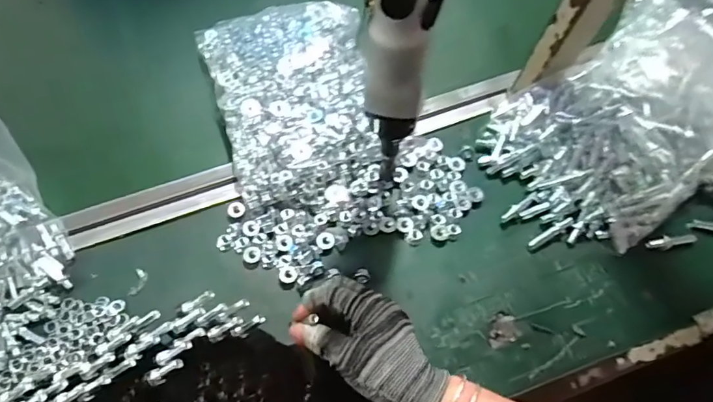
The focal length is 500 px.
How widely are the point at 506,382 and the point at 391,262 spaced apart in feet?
0.48

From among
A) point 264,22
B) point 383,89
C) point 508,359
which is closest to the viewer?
point 383,89

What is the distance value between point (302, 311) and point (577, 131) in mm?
324

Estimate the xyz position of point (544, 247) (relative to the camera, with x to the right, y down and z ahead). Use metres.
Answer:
(0.182, 0.047, 0.509)

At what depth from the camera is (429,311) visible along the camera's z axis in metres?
0.47

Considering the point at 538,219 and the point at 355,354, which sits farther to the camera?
the point at 538,219

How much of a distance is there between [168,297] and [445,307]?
261 mm

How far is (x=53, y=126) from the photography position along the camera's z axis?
1.948 feet

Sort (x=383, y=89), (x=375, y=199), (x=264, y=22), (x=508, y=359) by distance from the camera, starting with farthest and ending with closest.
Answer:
(x=264, y=22)
(x=375, y=199)
(x=508, y=359)
(x=383, y=89)

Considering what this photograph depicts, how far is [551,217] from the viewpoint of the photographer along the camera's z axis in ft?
1.66

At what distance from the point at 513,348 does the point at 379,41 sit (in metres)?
0.29

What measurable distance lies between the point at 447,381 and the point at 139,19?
0.63 meters

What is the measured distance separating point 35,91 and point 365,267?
505 mm

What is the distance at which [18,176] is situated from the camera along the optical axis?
1.512 ft

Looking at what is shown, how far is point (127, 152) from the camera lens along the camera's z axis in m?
0.58

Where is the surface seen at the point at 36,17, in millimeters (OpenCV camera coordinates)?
(-448, -256, 667)

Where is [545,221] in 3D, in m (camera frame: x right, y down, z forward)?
(0.183, 0.021, 0.510)

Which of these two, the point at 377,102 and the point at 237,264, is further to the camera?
the point at 237,264

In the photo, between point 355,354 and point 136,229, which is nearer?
point 355,354

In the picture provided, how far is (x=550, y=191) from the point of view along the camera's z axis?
1.695 feet

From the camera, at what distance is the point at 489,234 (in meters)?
0.51

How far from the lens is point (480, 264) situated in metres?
0.49

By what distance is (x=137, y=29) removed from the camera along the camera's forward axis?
2.253ft
